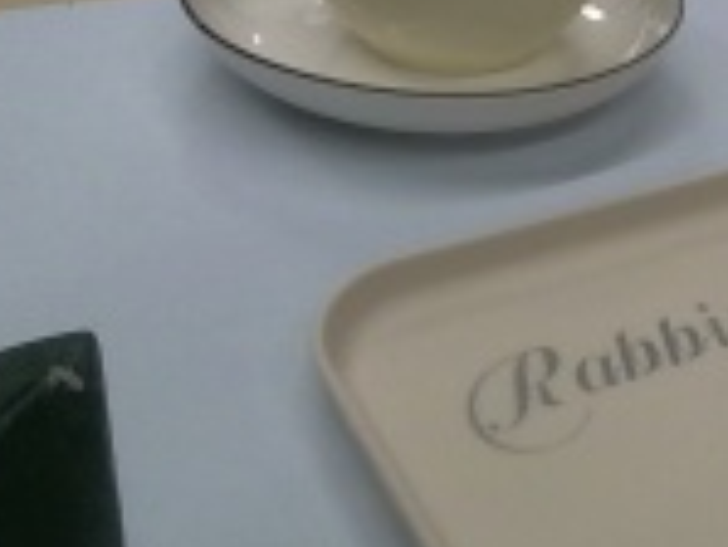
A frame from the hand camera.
The surface at x=80, y=100 is how far from the camera?

Approx. 37.3 centimeters.

The surface at x=417, y=461 is how far from the camera?

Approx. 23.3 centimeters.

The surface at x=701, y=21 is how far from the camera?

Approx. 42.7 centimeters.

The surface at x=461, y=124 is how far from the camera?

Approx. 32.7 centimeters.

The surface at x=686, y=36 is how far from the camera?

Approx. 41.5 centimeters.

The surface at x=710, y=80 is how far from the camera?

Approx. 38.8 centimeters.

Report the point-to-point distance between the surface at x=686, y=36 and the surface at x=701, y=21.

Approx. 1.7 centimeters.

What's the depth to the surface at x=437, y=114?

Approx. 32.4 centimeters.

